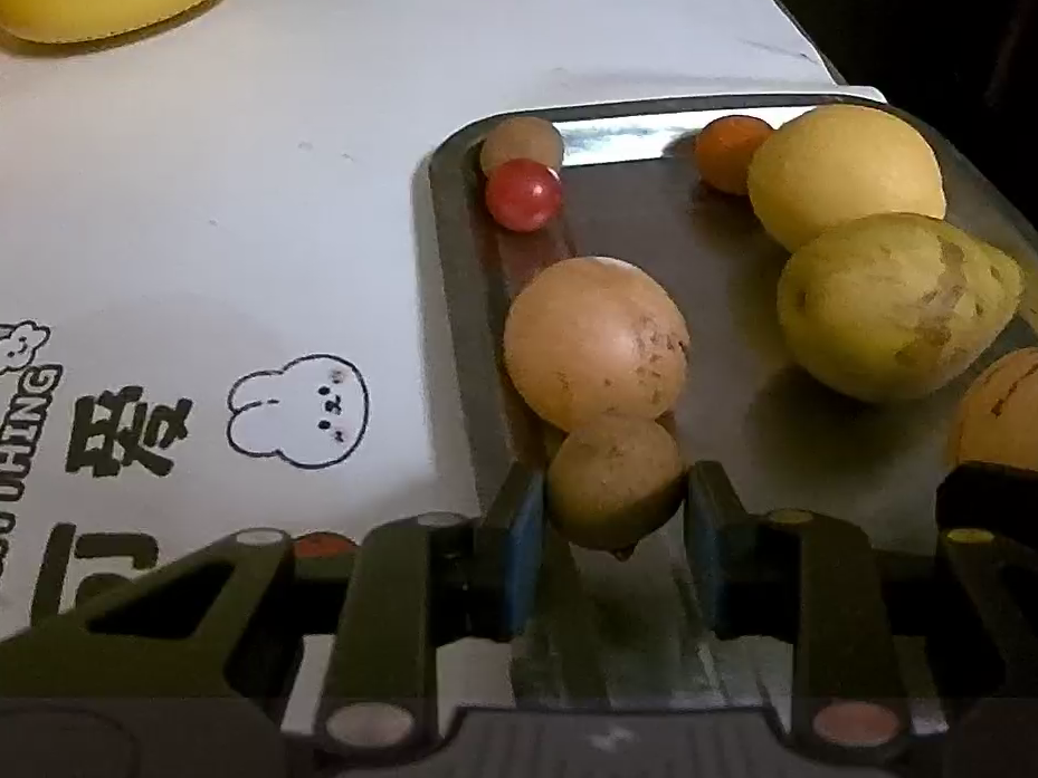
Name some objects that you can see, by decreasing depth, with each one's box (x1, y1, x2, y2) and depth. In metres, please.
- red cherry tomato: [485, 159, 563, 232], 0.269 m
- yellow round fruit: [747, 104, 946, 251], 0.238 m
- yellow green pear: [778, 213, 1022, 403], 0.196 m

